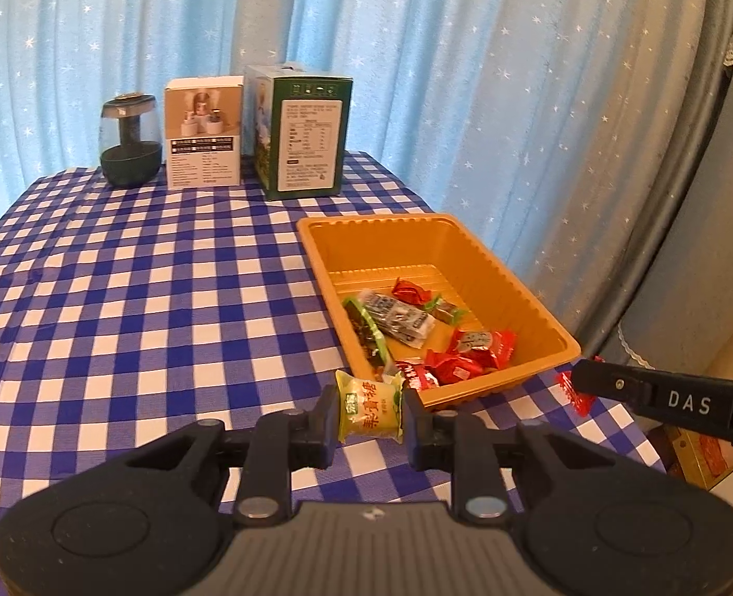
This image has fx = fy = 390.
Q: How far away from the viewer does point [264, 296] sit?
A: 43.2 cm or so.
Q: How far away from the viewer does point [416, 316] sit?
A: 41.1 cm or so.
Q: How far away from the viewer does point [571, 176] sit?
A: 105.4 cm or so.
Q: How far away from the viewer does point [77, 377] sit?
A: 29.6 cm or so.
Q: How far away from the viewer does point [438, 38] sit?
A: 77.9 cm or so.
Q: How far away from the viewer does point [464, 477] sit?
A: 6.9 cm or so.
